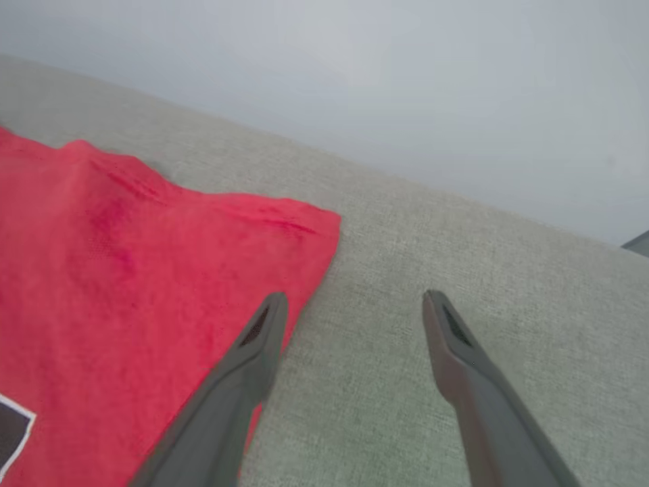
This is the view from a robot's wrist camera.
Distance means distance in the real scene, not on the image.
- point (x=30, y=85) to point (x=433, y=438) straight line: 15.6 inches
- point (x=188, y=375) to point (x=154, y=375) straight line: 0.7 inches
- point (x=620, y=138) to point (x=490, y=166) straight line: 4.7 inches
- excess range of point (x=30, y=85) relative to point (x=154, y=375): 4.4 inches
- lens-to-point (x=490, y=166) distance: 14.6 inches
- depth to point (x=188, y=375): 6.8 inches
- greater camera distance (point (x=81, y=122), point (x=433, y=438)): point (x=81, y=122)
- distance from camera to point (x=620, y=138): 11.1 inches
